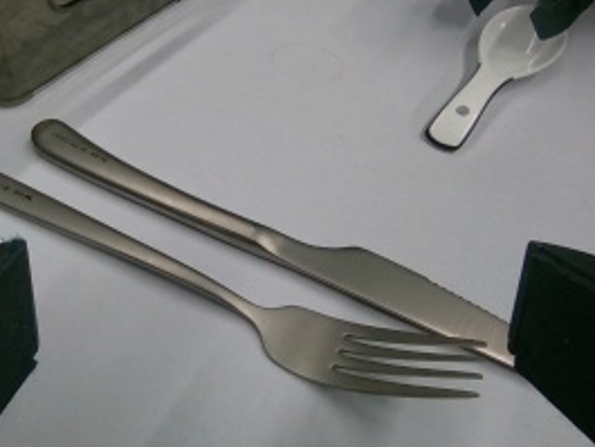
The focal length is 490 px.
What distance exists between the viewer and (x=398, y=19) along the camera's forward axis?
320 mm

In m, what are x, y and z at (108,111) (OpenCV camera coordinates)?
(-0.086, -0.051, 0.213)

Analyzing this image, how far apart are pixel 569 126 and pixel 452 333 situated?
0.517ft

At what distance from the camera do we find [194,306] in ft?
0.516

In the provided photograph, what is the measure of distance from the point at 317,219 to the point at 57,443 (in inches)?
4.64

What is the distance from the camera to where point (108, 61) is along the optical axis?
23.8 cm

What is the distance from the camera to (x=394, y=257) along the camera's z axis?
189mm

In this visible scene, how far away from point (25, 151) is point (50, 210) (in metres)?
0.038

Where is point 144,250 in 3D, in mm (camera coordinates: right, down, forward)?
(-54, 9, 165)

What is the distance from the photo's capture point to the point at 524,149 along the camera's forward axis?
0.249 m

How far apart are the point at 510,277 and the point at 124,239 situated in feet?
0.467

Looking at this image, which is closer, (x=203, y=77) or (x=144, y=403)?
(x=144, y=403)

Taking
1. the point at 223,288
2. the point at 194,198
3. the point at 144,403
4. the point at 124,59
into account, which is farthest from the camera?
the point at 124,59

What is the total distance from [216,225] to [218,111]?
74mm

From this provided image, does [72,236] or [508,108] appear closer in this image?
[72,236]

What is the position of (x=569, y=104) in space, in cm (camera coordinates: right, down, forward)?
(14.4, -6.4, 28.3)

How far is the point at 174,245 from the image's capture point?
0.563 feet

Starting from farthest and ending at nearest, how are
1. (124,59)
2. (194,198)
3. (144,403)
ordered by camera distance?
(124,59)
(194,198)
(144,403)

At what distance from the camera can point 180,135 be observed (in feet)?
0.691

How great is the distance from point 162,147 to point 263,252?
70mm

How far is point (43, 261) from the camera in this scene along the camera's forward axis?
156 mm

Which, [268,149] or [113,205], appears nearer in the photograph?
[113,205]

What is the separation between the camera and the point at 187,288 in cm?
16.1
